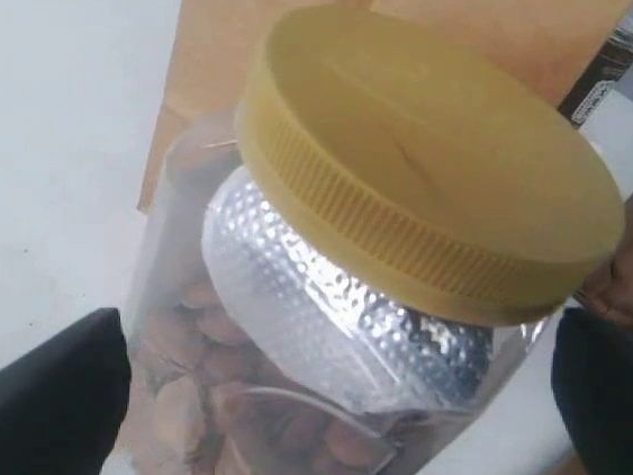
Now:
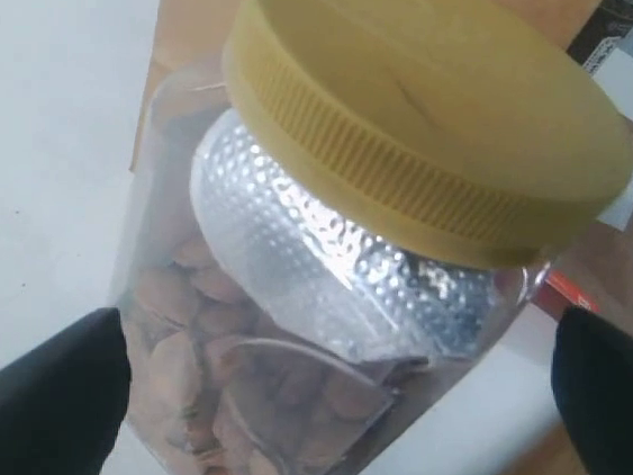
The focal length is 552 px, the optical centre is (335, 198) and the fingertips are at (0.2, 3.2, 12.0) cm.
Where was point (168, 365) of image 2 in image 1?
[172, 408]
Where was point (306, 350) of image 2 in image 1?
[310, 400]
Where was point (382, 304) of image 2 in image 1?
[385, 358]
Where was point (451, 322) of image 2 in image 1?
[452, 377]
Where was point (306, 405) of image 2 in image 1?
[308, 450]
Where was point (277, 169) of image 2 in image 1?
[285, 226]
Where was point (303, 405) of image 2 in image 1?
[305, 450]
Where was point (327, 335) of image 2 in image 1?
[330, 386]
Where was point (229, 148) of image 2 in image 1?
[241, 203]
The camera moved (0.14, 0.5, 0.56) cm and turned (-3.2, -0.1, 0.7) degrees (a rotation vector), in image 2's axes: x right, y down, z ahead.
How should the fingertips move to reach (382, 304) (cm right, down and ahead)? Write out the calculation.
Match in image 1: (385, 358)
Lens distortion: small
With the camera's turn undone = (385, 358) rotated by (3.2, 0.1, -0.7) degrees = (387, 324)
Disparity in y = 324 − 304 = 20 px
Pixels from centre = 324 − 198 = 126 px
Depth = (focal length × move down − pixels from centre × move ahead) ÷ disparity = (552 × 0.5 − 126 × 0.56) ÷ 20 = (276 − 70.56) ÷ 20 = 205.44 ÷ 20 = 10.3 cm
Right of the camera = (x − centre x) × depth ÷ focal length = (382 − 335) × 10.3 ÷ 552 = 0.9 cm
Down from the camera = (y − centre y) × depth ÷ focal length = (304 − 198) × 10.3 ÷ 552 = 2.0 cm
Offset = (right, down, depth) − fingertips = (0.9, 2.0, 10.3) − (0.2, 3.2, 12.0) = (0.7, -1.2, -1.7) cm
Between the fingers? maybe
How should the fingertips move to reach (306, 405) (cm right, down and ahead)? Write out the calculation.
Match in image 1: (308, 450)
Lens distortion: small, but the shift is too small to rely on once the turn is undone
Depth ≈ 14.6 cm
Right of the camera = (x − centre x) × depth ÷ focal length = (306 − 335) × 14.6 ÷ 552 = -0.8 cm
Down from the camera = (y − centre y) × depth ÷ focal length = (405 − 198) × 14.6 ÷ 552 = 5.5 cm
Offset = (right, down, depth) − fingertips = (-0.8, 5.5, 14.6) − (0.2, 3.2, 12.0) = (-1.0, 2.3, 2.6) cm
Between the fingers? no
